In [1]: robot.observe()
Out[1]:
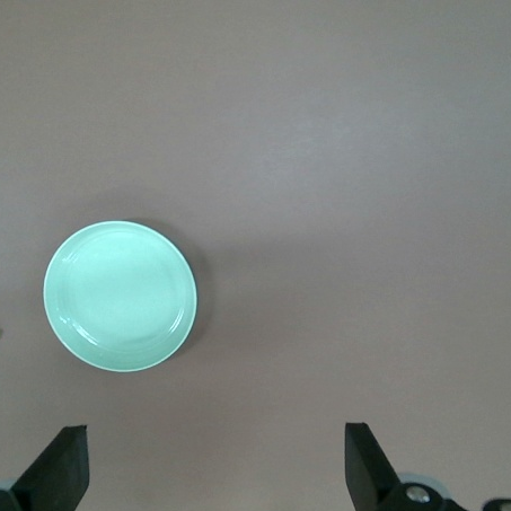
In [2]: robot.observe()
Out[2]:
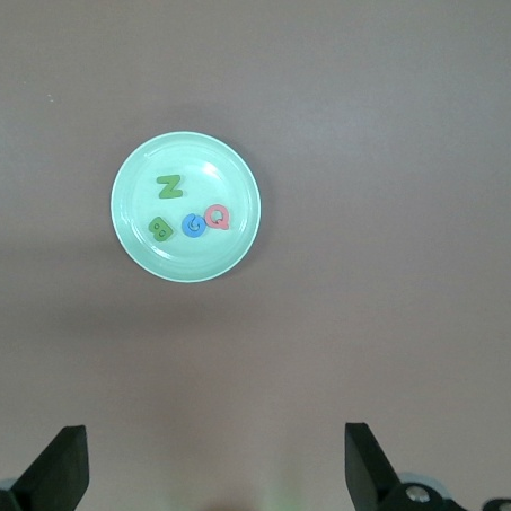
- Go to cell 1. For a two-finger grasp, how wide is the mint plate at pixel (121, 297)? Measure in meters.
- ~0.198 meters
